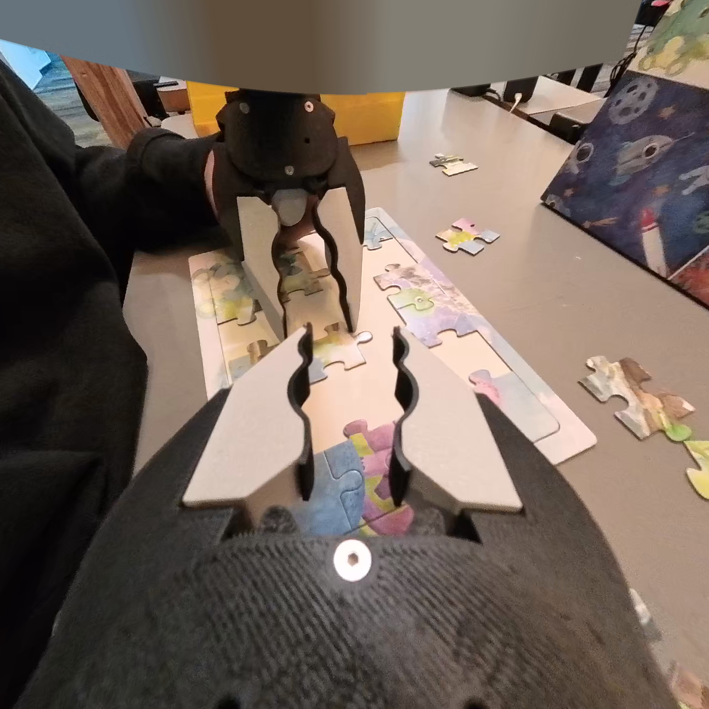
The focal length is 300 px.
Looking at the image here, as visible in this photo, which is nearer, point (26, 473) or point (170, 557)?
point (170, 557)

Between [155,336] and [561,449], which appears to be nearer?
[561,449]

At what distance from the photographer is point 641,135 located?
25.4cm

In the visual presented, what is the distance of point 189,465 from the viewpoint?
2.74 inches

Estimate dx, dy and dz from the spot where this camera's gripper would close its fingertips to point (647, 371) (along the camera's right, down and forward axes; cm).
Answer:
(20.1, 2.6, 5.1)

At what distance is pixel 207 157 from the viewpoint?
0.254m

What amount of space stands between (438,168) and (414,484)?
43.9cm

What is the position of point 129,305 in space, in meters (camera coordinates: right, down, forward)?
(-0.200, -0.044, 0.265)

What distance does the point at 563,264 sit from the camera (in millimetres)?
274

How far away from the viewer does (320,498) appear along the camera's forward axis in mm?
166

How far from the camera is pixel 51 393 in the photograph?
0.565 ft

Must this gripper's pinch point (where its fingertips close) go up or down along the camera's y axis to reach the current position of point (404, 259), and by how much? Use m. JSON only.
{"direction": "up", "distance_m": 0.078}

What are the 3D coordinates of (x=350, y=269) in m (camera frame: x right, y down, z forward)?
(-0.003, -0.062, 0.218)

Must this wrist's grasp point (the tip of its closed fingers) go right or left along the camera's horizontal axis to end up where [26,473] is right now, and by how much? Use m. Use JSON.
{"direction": "left", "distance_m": 0.156}

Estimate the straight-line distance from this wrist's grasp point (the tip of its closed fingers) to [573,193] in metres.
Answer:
0.308

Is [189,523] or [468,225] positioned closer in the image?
[189,523]

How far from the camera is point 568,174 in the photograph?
1.001 feet

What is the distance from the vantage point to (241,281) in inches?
10.92

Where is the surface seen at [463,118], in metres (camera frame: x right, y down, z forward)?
(0.183, -0.396, 0.499)

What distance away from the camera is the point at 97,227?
0.288 metres

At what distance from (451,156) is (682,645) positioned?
49.4cm

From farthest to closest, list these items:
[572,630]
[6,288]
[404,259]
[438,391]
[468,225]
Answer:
[468,225]
[404,259]
[6,288]
[438,391]
[572,630]

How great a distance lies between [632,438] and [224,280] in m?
0.329

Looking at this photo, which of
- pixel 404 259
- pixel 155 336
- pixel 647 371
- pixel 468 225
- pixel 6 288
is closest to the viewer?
pixel 6 288

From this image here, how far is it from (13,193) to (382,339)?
9.69 inches

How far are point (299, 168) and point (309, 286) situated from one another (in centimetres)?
9.5

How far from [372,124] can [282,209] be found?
311 mm
